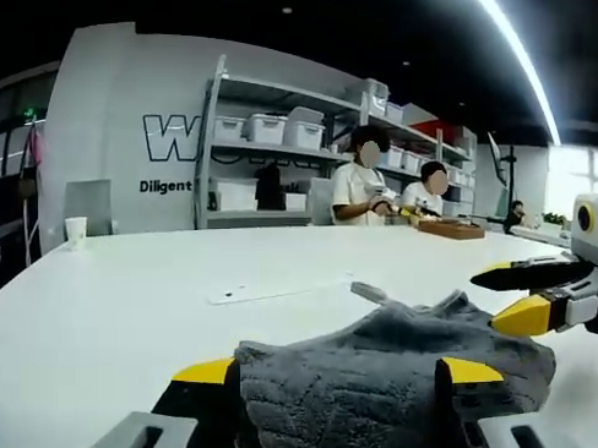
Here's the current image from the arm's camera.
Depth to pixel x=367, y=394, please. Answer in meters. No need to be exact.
about 0.10 m
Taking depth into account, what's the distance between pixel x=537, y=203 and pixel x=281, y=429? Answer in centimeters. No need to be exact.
about 600 cm
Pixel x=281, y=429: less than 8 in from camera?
yes
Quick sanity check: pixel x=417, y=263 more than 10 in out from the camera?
yes
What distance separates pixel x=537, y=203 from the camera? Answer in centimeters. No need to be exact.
about 362 cm
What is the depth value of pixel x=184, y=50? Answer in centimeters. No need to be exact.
about 206 cm
